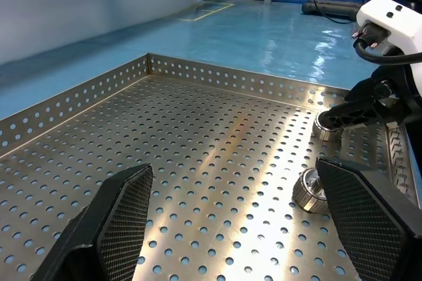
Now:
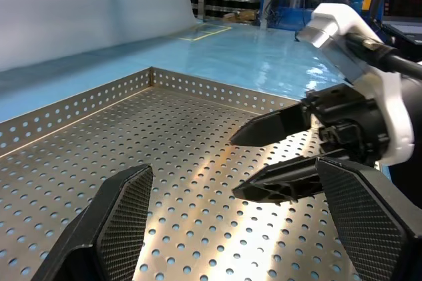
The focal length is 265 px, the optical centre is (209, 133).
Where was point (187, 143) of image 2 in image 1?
[189, 137]
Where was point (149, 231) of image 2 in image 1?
[150, 243]
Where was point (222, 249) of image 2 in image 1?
[231, 259]
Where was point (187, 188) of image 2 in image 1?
[191, 190]
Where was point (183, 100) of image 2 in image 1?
[185, 88]
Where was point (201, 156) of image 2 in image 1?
[205, 151]
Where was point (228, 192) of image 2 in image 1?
[236, 192]
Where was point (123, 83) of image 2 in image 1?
[119, 72]
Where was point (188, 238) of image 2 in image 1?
[193, 249]
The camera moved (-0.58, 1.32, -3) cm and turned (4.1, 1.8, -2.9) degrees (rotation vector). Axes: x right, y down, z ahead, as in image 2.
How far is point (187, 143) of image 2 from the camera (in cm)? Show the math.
Match in image 1: (189, 137)
Lens distortion: small
Corrected for the turn = (189, 137) rotated by (-4.1, -1.8, 2.9) degrees = (180, 155)
Parallax in y = 155 - 143 = 12 px
Pixels from centre = 155 - 133 = 22 px
Depth = (focal length * move down - pixels from centre * move ahead) / parallax = (265 * 1.32 - 22 * (-3)) / 12 = (349.8 - (-66)) / 12 = 415.8 / 12 = 34.6 cm
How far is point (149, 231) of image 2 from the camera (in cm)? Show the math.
Match in image 1: (150, 243)
Lens distortion: small
Corrected for the turn = (150, 243) rotated by (-4.1, -1.8, 2.9) degrees = (133, 263)
Parallax in y = 263 - 231 = 32 px
Pixels from centre = 263 - 133 = 130 px
Depth = (focal length * move down - pixels from centre * move ahead) / parallax = (265 * 1.32 - 130 * (-3)) / 32 = (349.8 - (-390)) / 32 = 739.8 / 32 = 23.1 cm
